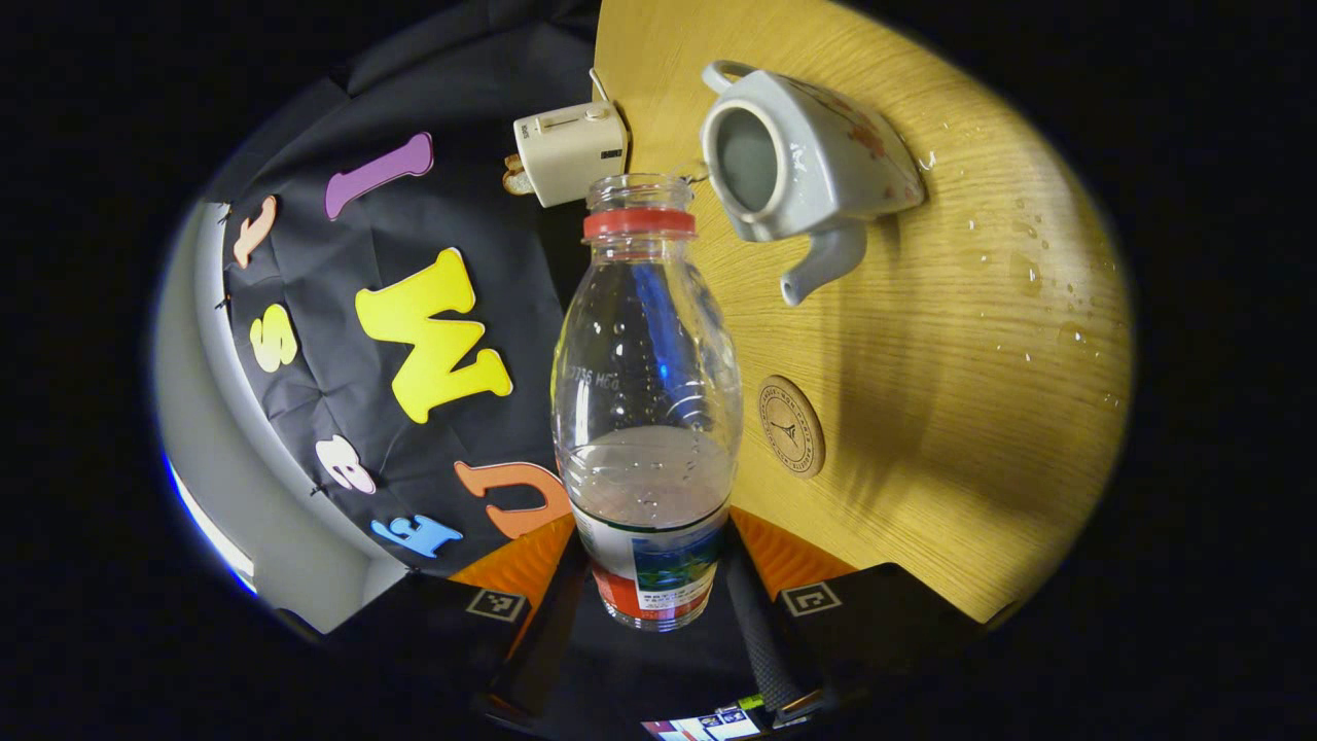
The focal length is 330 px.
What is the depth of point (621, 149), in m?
0.325
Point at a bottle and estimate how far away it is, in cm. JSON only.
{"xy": [646, 377], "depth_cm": 8.2}
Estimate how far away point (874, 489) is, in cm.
17.2
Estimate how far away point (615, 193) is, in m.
0.079
